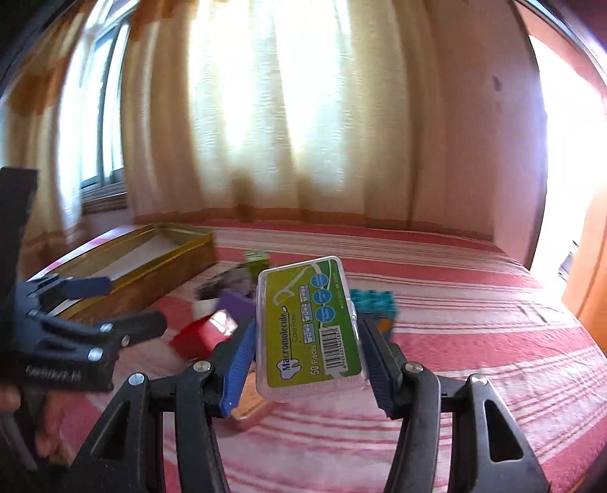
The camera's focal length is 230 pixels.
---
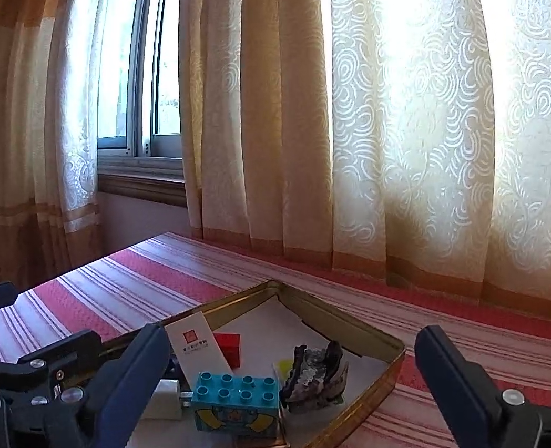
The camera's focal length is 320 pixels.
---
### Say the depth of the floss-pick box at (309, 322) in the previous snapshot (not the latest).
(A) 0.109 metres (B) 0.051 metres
(A) 0.109 metres

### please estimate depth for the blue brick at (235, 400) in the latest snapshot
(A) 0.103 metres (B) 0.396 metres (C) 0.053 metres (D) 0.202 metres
(D) 0.202 metres

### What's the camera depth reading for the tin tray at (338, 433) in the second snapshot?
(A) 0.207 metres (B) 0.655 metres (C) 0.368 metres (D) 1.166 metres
(A) 0.207 metres

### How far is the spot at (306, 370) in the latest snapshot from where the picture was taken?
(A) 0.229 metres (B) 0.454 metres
(A) 0.229 metres

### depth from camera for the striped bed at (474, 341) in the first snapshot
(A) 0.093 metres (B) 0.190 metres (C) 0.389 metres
(B) 0.190 metres

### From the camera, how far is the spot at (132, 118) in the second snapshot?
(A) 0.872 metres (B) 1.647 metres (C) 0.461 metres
(A) 0.872 metres

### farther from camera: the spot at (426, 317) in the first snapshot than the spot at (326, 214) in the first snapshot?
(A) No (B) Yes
(A) No

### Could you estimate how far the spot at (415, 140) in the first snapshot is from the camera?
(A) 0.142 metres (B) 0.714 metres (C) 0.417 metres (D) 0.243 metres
(C) 0.417 metres

